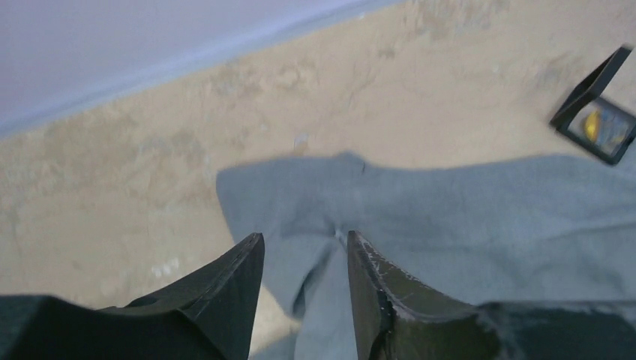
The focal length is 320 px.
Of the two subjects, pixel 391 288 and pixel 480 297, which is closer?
pixel 391 288

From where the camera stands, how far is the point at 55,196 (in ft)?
1.191

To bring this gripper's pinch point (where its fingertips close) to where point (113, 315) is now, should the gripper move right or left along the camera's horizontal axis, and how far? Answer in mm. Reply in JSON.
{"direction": "left", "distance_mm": 20}

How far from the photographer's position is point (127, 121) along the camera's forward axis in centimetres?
38.9

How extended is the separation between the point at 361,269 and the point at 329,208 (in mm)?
249

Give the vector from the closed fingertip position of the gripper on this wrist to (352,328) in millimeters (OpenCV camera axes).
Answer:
(37, 115, 160)

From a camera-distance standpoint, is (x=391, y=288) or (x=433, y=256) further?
(x=433, y=256)

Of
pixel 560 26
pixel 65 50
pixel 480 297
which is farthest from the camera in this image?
pixel 560 26

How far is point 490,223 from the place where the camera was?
341mm

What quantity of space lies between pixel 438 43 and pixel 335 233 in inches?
10.88

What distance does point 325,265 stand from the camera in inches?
13.13

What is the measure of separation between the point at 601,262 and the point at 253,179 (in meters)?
0.371

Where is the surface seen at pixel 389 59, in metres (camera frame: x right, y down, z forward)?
(0.084, -0.156, 0.405)

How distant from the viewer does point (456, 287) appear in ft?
1.060

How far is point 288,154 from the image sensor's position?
0.371 meters

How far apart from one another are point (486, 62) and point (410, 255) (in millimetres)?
262

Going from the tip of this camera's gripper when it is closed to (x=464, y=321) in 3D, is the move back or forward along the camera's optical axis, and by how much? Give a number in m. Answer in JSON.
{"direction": "back", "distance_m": 0.111}

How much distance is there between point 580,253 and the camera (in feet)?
1.077

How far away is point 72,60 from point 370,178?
36.2cm

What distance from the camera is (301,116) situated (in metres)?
0.384

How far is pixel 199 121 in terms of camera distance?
38.6 centimetres

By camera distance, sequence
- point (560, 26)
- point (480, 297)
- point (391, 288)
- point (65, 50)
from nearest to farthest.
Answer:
point (391, 288) → point (480, 297) → point (65, 50) → point (560, 26)

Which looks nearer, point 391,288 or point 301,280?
point 391,288

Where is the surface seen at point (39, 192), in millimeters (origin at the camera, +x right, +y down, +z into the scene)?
(-325, 10, 365)

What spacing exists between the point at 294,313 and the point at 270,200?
0.119 meters

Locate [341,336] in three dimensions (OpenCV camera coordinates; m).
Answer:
(0.018, 0.146, 0.306)

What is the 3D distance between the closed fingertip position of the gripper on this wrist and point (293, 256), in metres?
0.197
